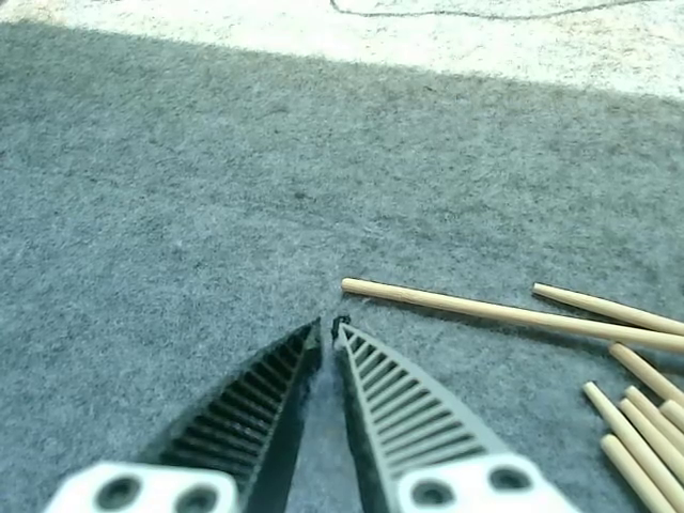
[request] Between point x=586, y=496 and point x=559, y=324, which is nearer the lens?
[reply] Point x=586, y=496 is the nearer one.
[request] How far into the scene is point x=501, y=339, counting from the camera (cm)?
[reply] Close to 18.0 centimeters.
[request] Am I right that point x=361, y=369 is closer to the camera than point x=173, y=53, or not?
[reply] Yes.
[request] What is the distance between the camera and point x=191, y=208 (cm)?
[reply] Looks like 24.0 centimeters.
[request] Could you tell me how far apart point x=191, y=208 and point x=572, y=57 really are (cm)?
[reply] I get 21.0 centimeters.
